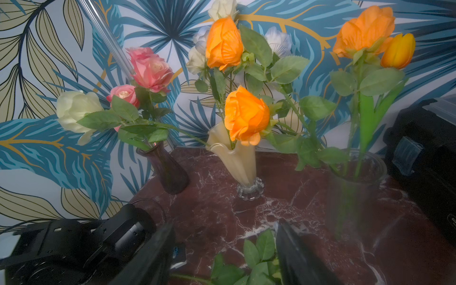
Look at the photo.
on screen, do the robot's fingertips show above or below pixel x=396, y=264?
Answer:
Above
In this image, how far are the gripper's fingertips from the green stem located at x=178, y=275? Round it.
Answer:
Roughly 44 cm
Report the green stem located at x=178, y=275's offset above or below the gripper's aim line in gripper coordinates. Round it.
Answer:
Down 39 cm
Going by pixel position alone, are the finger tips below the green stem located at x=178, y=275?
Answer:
No
